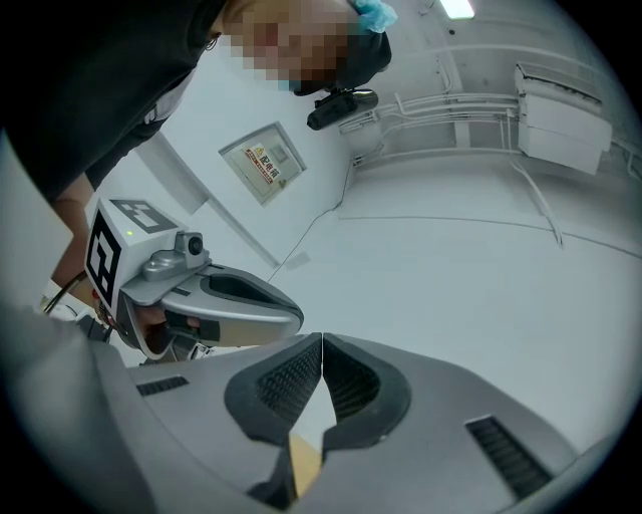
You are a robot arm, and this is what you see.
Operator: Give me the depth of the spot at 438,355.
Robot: Approximately 43.7 cm.
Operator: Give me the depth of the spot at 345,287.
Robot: Approximately 86.6 cm.
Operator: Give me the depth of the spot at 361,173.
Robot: Approximately 167.5 cm.
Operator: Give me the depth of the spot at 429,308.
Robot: Approximately 57.3 cm.
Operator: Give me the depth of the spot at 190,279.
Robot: Approximately 10.5 cm.
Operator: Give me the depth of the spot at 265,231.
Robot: Approximately 98.9 cm.
